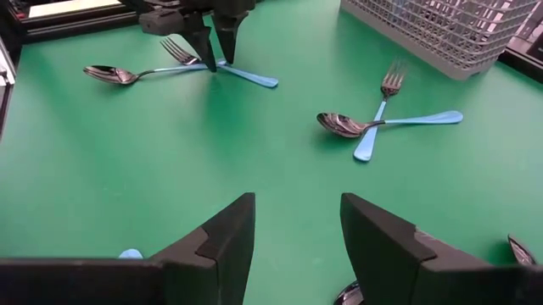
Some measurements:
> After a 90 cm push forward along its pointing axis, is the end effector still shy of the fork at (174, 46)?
no
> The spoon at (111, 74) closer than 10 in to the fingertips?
no
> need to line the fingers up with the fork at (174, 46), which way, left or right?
The answer is left.
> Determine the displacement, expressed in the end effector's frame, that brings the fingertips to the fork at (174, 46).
Go 17.6 cm left, 6.5 cm up and 39.5 cm forward.
